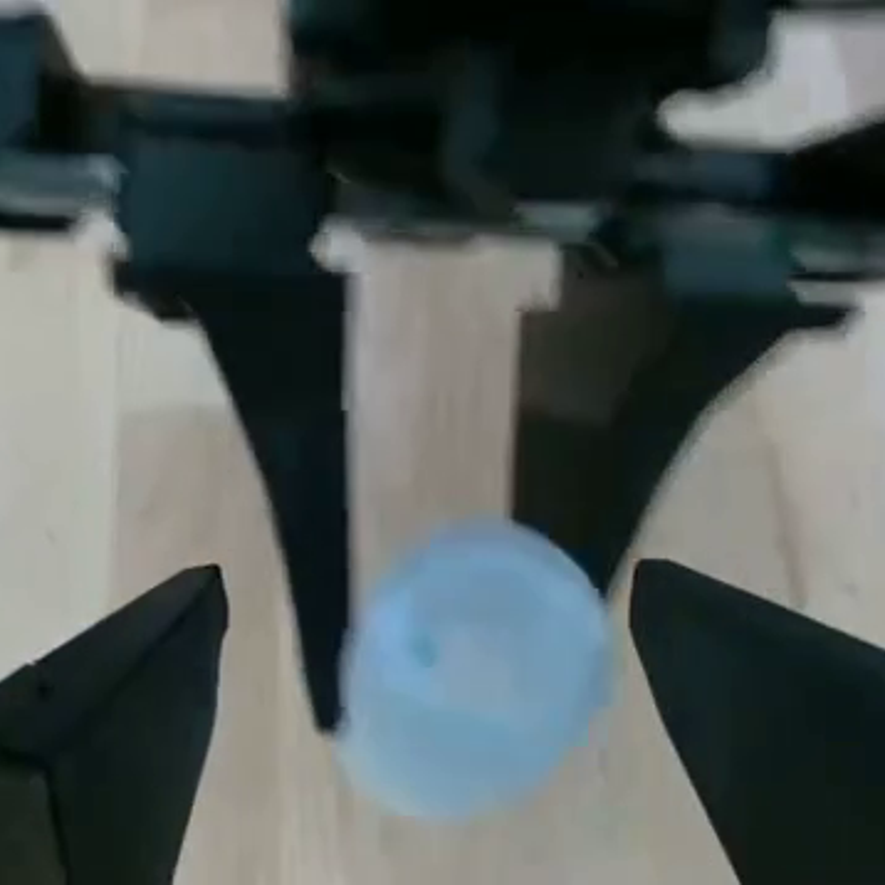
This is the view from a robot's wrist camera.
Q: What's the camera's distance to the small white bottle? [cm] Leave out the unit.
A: 9.4
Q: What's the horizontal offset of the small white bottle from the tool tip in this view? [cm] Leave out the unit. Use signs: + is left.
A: -0.4
